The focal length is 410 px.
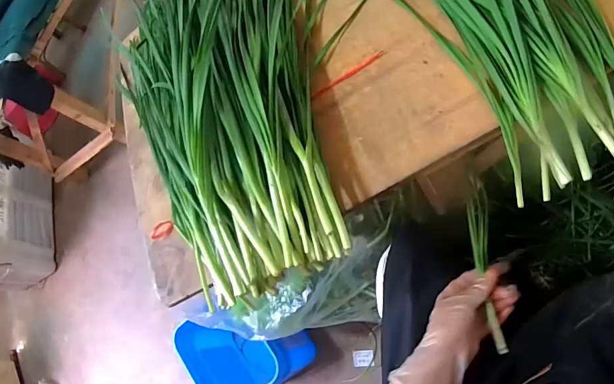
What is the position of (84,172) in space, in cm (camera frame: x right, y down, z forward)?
(-91.9, -6.8, 150.3)

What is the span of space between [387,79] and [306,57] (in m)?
0.090

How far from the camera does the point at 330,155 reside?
40.7 centimetres

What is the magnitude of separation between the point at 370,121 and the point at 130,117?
0.358 meters

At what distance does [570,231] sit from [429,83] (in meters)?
0.509

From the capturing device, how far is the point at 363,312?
0.728 meters

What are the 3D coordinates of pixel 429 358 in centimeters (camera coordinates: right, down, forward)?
(11.5, 16.5, 36.8)

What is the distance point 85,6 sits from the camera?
1829mm

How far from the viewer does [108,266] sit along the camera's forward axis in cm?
132.9

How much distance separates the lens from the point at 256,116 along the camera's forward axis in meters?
0.371

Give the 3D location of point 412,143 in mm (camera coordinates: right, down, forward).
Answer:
(98, -45, 371)

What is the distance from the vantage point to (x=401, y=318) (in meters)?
0.513

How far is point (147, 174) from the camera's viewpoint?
50.5 cm

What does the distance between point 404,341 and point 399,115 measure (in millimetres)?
290

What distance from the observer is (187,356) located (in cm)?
87.6

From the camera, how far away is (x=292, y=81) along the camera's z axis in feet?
1.323
